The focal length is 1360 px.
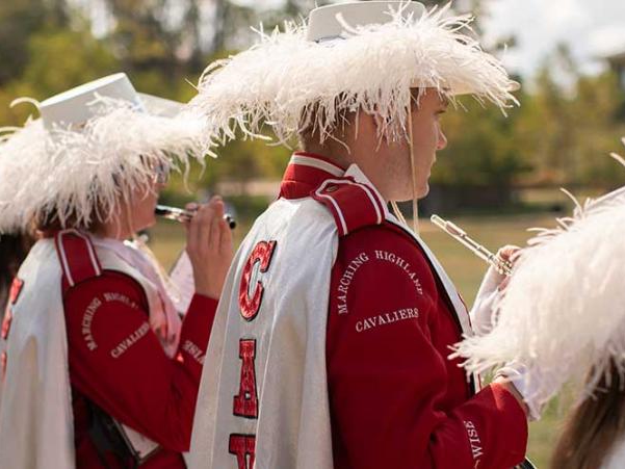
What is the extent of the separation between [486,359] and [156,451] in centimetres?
153

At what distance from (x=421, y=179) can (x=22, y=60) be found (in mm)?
73239

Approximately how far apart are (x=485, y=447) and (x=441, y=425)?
11cm

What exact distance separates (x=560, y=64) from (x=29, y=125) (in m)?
71.2

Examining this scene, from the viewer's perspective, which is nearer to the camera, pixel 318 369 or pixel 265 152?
pixel 318 369

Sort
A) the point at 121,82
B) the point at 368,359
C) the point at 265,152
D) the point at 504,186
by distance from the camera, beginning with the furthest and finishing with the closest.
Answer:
the point at 504,186
the point at 265,152
the point at 121,82
the point at 368,359

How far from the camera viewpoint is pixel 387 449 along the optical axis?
2743mm

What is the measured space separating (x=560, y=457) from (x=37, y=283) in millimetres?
1973

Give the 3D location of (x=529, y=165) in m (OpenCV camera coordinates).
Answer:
(10.49, -3.32, 66.35)

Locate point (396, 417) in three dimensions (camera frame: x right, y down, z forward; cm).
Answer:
(17, 37, 274)

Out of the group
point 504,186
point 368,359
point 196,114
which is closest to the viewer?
point 368,359

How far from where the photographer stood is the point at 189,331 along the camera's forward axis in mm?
3893

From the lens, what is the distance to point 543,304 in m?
2.52

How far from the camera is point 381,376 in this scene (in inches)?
109

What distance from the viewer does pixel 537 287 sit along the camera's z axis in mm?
2564

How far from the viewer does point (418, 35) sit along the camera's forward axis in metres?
2.96

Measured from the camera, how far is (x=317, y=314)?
2841 millimetres

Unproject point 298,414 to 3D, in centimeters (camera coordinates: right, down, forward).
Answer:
(-3, 38, 290)

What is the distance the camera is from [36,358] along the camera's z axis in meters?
4.04

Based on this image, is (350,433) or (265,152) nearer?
(350,433)

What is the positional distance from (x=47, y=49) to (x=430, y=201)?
17958mm

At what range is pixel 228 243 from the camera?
12.7 ft

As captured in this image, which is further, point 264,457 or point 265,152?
point 265,152
